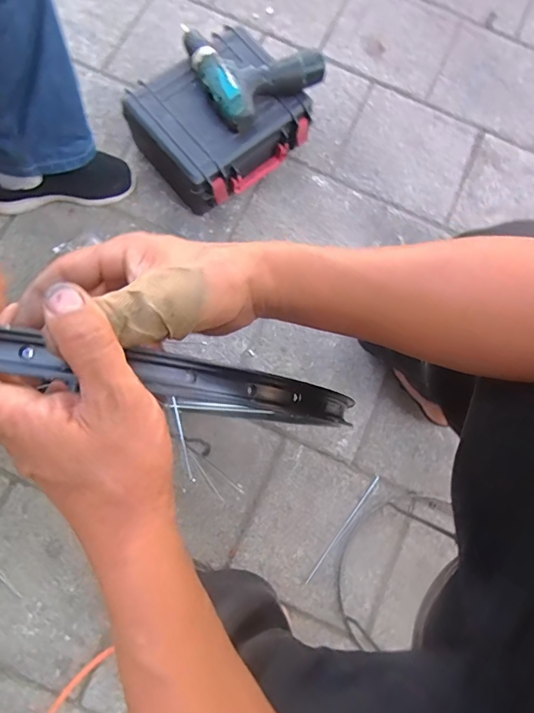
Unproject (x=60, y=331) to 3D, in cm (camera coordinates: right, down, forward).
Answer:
(-10.2, -1.2, 22.9)

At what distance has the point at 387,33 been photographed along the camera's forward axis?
0.986 metres

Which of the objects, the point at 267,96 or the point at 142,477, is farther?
the point at 267,96

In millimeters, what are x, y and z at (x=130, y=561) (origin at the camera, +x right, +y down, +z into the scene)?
(-65, 98, 222)

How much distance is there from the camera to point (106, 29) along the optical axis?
0.976m

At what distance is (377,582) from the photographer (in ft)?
2.441

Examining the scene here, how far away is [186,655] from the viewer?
0.219 metres

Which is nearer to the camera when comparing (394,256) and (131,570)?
(131,570)

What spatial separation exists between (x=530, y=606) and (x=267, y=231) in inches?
26.49

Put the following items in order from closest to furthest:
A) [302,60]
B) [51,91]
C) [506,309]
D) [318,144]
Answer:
[506,309]
[51,91]
[302,60]
[318,144]

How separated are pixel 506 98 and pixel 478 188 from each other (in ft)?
0.774

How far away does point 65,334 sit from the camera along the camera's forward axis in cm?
22.8

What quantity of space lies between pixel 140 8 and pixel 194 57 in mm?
369

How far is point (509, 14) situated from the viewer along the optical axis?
1015 millimetres

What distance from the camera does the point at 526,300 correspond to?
0.881ft

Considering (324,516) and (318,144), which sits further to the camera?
(318,144)

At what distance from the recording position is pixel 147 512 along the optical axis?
23.0 cm

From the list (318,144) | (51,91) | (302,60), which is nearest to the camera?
(51,91)

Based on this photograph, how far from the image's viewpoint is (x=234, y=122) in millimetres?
752

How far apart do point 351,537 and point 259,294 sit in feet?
1.894

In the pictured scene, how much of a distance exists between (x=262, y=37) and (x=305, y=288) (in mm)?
925

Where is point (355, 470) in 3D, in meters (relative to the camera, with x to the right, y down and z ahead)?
(0.146, 0.188, 0.773)

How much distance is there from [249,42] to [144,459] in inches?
33.55
